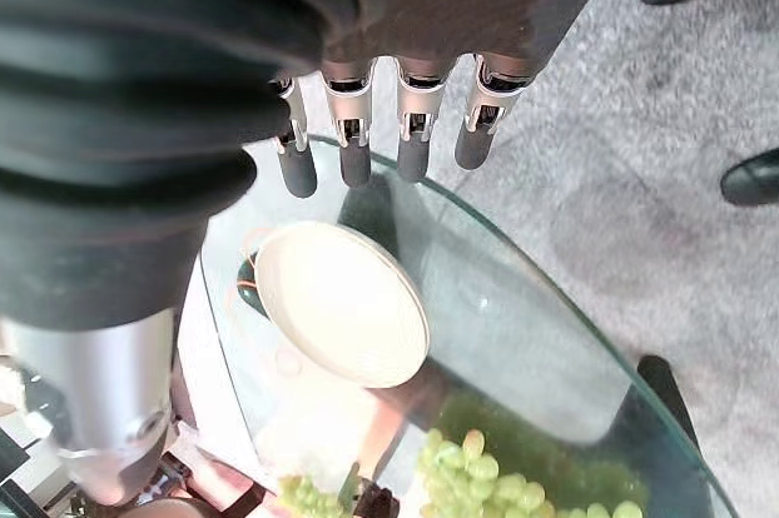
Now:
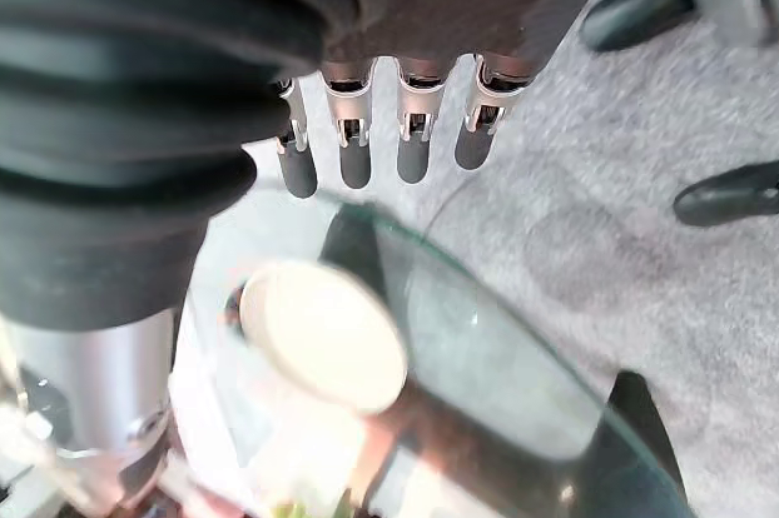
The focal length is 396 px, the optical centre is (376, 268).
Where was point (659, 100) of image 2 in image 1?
[715, 61]
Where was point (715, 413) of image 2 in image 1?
[741, 403]
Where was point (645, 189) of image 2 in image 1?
[690, 161]
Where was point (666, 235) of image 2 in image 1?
[708, 212]
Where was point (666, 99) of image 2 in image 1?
[724, 60]
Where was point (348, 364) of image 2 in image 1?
[367, 336]
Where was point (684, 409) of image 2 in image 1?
[708, 398]
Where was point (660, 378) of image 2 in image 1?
[686, 365]
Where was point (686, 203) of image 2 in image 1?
[735, 179]
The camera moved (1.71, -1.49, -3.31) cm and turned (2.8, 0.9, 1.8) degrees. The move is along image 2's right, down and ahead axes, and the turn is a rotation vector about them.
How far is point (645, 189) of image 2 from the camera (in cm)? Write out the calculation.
Match in image 1: (690, 161)
Lens distortion: small
Corrected for the turn = (690, 161) rotated by (-2.8, -0.9, -1.8) degrees = (673, 173)
Disparity in x = 673 - 645 = 28 px
Pixels from centre = 673 - 376 = 297 px
Depth = (focal length * move right - pixels from centre * move ahead) / disparity = (396 * 1.71 - 297 * (-3.31)) / 28 = (677.16 - (-983.07)) / 28 = 1660.23 / 28 = 59.3 cm
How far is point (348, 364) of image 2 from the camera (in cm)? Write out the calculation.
Match in image 1: (367, 336)
Lens distortion: small
Corrected for the turn = (367, 336) rotated by (-2.8, -0.9, -1.8) degrees = (363, 356)
Disparity in x = 363 - 348 = 15 px
Pixels from centre = 363 - 376 = -13 px
Depth = (focal length * move right - pixels from centre * move ahead) / disparity = (396 * 1.71 - (-13) * (-3.31)) / 15 = (677.16 - 43.03) / 15 = 634.13 / 15 = 42.3 cm
